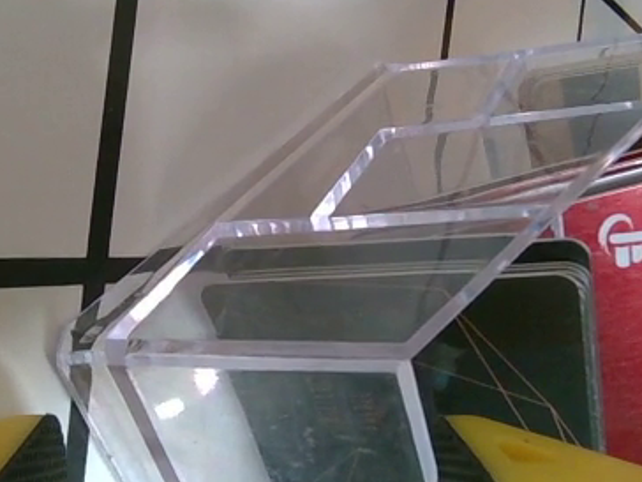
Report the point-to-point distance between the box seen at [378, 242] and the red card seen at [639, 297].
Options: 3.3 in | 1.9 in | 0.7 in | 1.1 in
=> 1.9 in
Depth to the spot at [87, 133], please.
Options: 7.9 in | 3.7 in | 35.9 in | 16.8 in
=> 3.7 in
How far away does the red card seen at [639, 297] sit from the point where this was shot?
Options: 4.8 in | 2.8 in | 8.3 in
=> 4.8 in
